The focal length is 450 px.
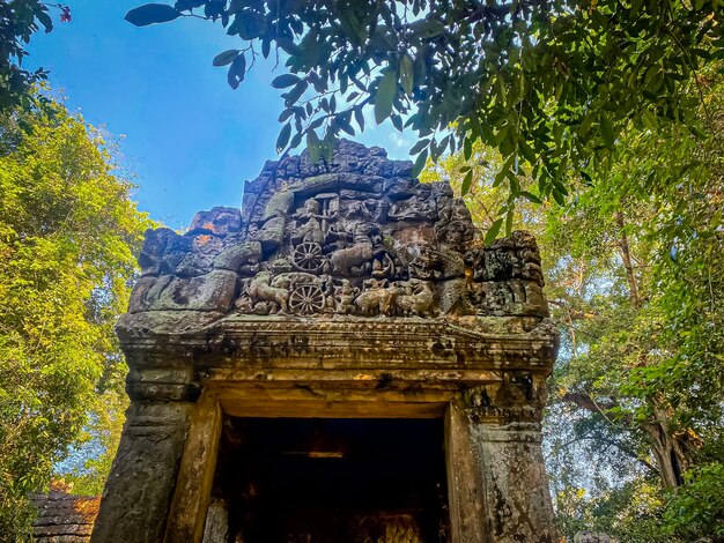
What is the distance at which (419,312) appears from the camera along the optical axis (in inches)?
123

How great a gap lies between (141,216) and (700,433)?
16171mm

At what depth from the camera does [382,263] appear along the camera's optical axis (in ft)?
11.2

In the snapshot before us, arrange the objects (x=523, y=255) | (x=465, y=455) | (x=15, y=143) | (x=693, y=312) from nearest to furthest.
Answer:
(x=465, y=455)
(x=523, y=255)
(x=693, y=312)
(x=15, y=143)

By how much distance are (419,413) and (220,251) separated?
6.43 feet

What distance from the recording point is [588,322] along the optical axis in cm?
1181

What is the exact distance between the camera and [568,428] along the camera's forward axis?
541 inches

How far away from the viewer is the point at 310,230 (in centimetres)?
358

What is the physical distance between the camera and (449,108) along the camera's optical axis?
2.40 m

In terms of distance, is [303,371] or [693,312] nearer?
[303,371]

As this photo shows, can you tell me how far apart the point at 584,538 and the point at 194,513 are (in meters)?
10.1

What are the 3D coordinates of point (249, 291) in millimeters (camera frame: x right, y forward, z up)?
(-821, 3248, -147)

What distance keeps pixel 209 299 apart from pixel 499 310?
2.04m

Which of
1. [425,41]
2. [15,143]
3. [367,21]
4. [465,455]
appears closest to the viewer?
[367,21]

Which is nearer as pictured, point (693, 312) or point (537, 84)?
point (537, 84)

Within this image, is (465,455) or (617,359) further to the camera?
(617,359)

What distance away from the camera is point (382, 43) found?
1999 mm

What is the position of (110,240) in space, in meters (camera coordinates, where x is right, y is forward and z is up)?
(-7.07, 12.54, 0.86)

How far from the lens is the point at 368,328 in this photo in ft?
9.73

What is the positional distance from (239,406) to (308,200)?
1742 millimetres

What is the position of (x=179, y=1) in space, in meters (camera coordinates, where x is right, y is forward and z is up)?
(-0.75, 1.83, 1.11)

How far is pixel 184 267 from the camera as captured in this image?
11.0 ft

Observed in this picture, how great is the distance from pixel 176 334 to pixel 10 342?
29.6 ft
